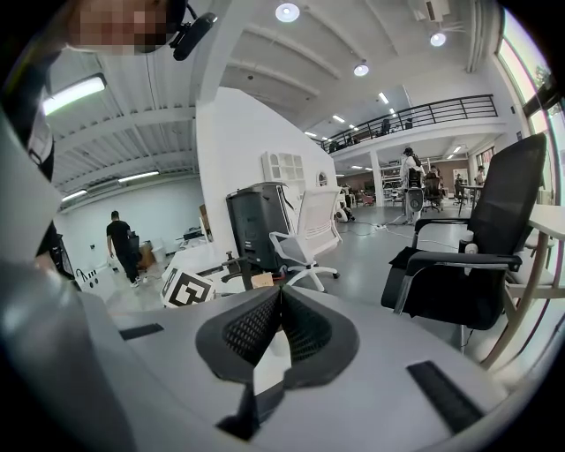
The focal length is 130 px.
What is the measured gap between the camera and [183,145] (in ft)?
7.97

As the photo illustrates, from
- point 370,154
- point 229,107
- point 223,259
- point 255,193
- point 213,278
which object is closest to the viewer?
point 213,278

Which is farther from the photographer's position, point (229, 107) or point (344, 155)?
point (344, 155)

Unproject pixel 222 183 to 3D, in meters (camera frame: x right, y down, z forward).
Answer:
(-0.722, -0.474, 1.493)

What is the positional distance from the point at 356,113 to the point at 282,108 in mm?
3752

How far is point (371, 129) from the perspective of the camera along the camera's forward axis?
434.6 cm

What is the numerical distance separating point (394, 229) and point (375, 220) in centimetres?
90.0

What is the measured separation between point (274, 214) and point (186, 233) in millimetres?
2076

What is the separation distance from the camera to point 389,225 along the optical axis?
2435mm

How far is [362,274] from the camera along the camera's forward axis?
1179 mm

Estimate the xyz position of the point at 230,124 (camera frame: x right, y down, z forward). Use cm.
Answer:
(-100.7, -190.3, 214.4)

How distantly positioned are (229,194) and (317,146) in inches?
135.53

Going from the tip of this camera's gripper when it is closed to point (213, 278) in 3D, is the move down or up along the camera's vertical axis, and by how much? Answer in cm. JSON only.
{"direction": "down", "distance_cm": 27.5}

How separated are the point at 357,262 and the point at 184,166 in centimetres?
490.8

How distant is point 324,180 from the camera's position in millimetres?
3844

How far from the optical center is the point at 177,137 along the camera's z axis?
6.781ft

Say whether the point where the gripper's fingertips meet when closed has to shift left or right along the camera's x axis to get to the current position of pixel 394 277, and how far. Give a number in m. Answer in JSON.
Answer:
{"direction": "right", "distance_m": 0.497}

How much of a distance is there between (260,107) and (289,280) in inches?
142.27

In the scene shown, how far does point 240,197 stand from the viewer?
1376 millimetres

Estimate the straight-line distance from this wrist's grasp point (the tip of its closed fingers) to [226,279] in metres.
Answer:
0.44

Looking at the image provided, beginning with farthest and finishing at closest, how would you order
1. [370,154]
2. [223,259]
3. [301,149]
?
[370,154]
[301,149]
[223,259]

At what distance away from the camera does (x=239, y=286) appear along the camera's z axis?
1.995ft

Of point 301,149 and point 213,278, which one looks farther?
point 301,149

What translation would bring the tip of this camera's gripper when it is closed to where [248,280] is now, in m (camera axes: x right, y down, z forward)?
(-0.131, 0.177, 0.395)

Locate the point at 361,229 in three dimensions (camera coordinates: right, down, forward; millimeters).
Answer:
(1669, 137, 2619)

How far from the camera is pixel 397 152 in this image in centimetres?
420.6

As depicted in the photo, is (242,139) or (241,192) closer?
(241,192)
